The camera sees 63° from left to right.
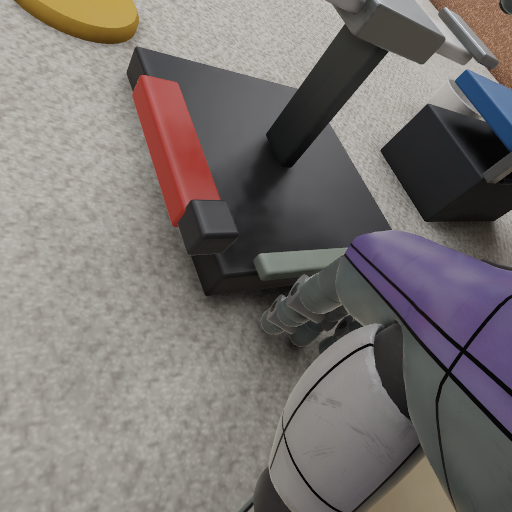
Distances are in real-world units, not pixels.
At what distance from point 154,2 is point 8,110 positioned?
0.198 m

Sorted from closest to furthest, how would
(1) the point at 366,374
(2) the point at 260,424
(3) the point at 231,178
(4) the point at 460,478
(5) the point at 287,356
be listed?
(4) the point at 460,478 → (1) the point at 366,374 → (2) the point at 260,424 → (5) the point at 287,356 → (3) the point at 231,178

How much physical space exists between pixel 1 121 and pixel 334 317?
19.3 centimetres

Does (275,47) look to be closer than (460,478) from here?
No

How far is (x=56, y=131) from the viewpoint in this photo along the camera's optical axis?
0.222 m

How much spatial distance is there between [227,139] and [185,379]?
149mm

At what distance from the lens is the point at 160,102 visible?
186 mm

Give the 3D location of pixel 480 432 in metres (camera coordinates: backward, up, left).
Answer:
(-0.058, -0.024, -0.031)

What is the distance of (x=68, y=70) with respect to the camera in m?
0.252

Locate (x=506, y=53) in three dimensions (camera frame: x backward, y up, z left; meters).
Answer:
(-0.965, 0.471, -0.583)

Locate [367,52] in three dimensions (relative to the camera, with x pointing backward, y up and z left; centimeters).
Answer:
(-21.6, 10.6, -5.8)

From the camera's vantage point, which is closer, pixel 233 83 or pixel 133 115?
pixel 133 115

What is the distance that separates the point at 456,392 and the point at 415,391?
1.0 centimetres

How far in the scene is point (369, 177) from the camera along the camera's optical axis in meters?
0.380

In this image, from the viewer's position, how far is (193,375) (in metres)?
0.188

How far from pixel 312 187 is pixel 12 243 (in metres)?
0.180

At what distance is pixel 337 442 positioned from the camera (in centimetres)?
8.5

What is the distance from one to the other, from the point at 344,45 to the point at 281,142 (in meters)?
0.068

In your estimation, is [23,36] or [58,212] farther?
[23,36]

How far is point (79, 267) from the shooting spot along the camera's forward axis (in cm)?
18.7

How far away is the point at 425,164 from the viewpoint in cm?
38.4

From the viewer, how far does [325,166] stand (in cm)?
30.4

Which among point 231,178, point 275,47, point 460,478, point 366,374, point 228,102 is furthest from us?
point 275,47
